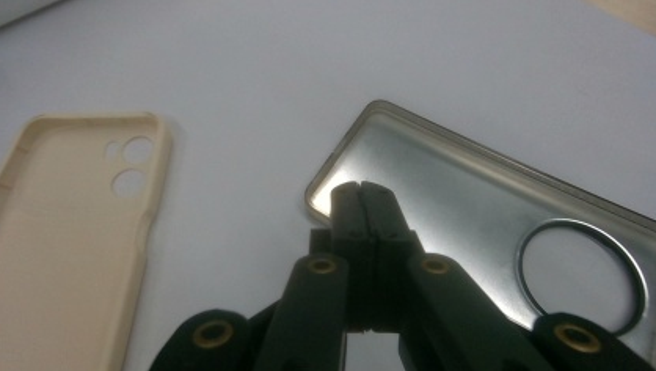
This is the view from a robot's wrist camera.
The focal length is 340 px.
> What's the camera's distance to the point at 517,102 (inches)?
8.4 in
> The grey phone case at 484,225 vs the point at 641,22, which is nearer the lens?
The grey phone case at 484,225
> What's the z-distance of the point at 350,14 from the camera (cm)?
25.1 cm
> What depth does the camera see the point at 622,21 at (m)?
0.279 m
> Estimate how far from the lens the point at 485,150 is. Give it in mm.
196 mm
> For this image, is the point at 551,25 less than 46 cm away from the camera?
Yes
